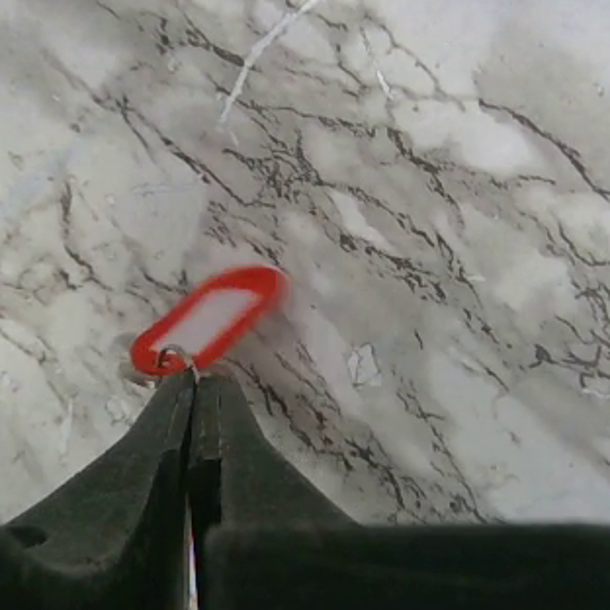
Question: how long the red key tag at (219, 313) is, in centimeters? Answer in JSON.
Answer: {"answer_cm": 4.2}

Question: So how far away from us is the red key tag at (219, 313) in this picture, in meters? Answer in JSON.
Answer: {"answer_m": 0.194}

